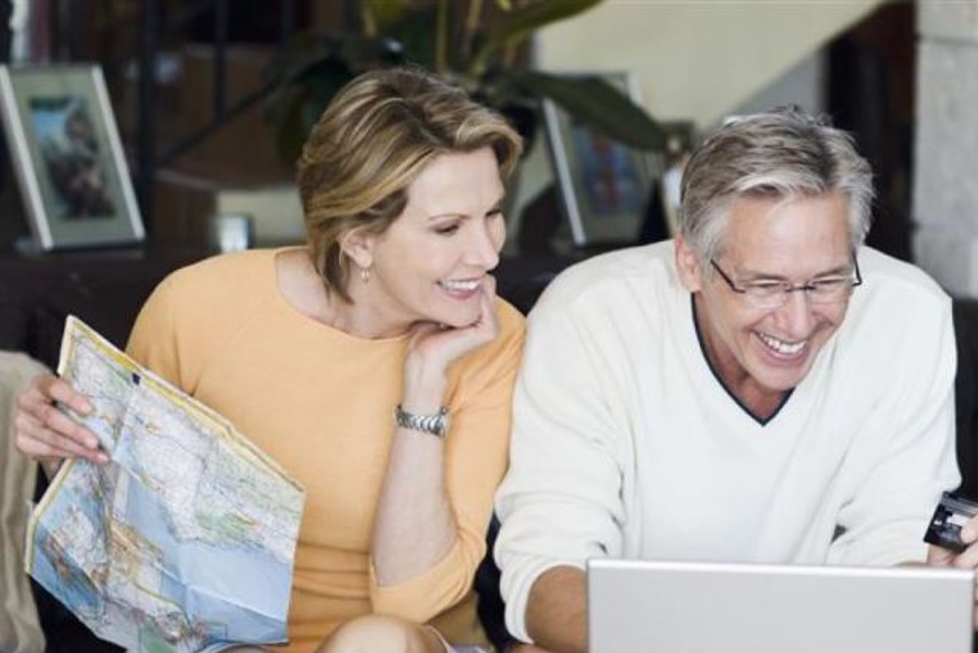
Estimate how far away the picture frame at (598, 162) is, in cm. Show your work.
Endpoints: (583, 73), (628, 243)
Real span: about 32.7 cm
Span in pixels = sqrt((628 - 583)^2 + (243 - 73)^2) = 176 px
Focal length: about 2430 px
Depth = focal length * real span / span in pixels = 2430 * 32.7 / 176 = 451.5 cm
